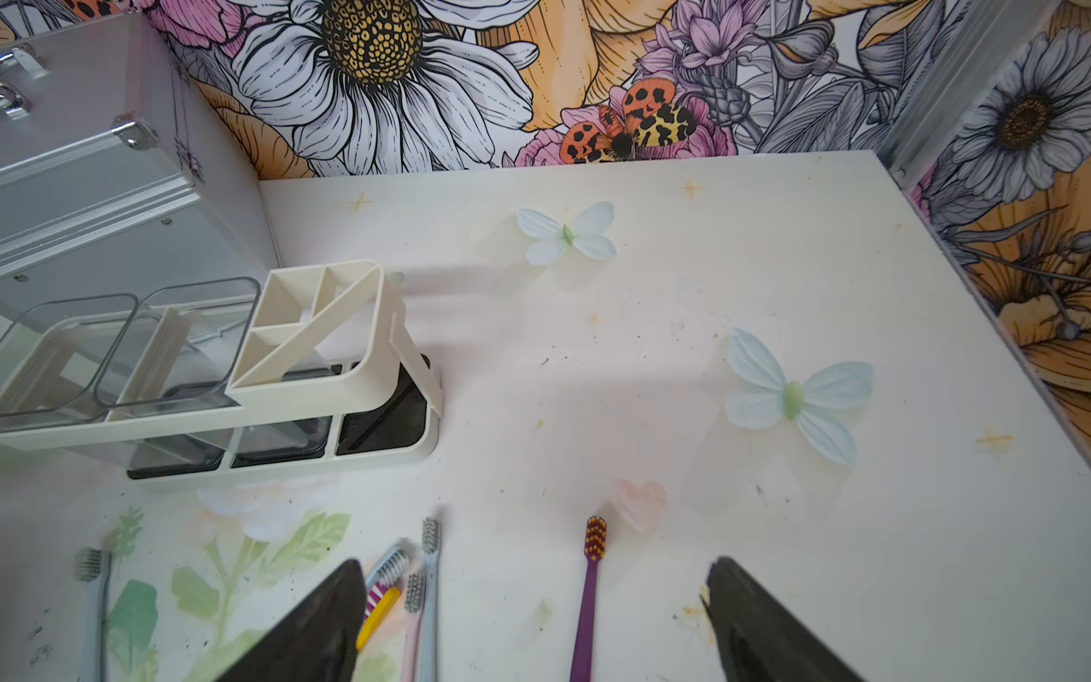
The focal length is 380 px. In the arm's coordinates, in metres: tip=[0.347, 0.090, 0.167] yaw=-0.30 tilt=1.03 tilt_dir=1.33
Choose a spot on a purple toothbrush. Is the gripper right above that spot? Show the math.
Purple toothbrush: pixel (589, 589)
Spot straight below the gripper: (562, 598)
Error right in the picture ≈ 0.017 m
Error up in the picture ≈ 0.004 m
Picture right, in the arm's axes = (cos(yaw), sin(yaw)) = (cos(-0.30), sin(-0.30)) = (0.955, -0.296)
Picture up, in the arm's axes = (-sin(yaw), cos(yaw)) = (0.296, 0.955)
Move = error right × picture right + error up × picture up = 0.017 × (0.955, -0.296) + 0.004 × (0.296, 0.955) = (0.017, -0.001) m
Goal = tip + move = (0.347, 0.090) + (0.017, -0.001) = (0.364, 0.089) m
Distance to move = √(0.017² + (-0.001)²) = 0.017 m
Lined up (within 0.02 m)? 0.017 < 0.02, so yes
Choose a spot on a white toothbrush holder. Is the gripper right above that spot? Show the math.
White toothbrush holder: pixel (313, 331)
Spot straight below the gripper: (562, 598)
Error right in the picture ≈ -0.131 m
Error up in the picture ≈ 0.114 m
Picture right, in the arm's axes = (cos(yaw), sin(yaw)) = (cos(-0.30), sin(-0.30)) = (0.955, -0.296)
Picture up, in the arm's axes = (-sin(yaw), cos(yaw)) = (0.296, 0.955)
Move = error right × picture right + error up × picture up = -0.131 × (0.955, -0.296) + 0.114 × (0.296, 0.955) = (-0.091, 0.148) m
Goal = tip + move = (0.347, 0.090) + (-0.091, 0.148) = (0.256, 0.238) m
Distance to move = √((-0.091)² + 0.148²) = 0.174 m
Lined up (within 0.02 m)? 0.174 ≥ 0.02, so no
